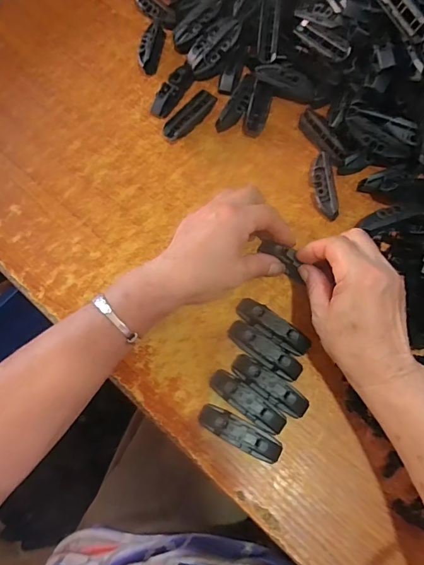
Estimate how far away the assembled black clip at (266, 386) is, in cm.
36.6
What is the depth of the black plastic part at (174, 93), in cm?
46.2
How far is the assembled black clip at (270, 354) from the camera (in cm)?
37.6
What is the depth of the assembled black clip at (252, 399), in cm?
36.3
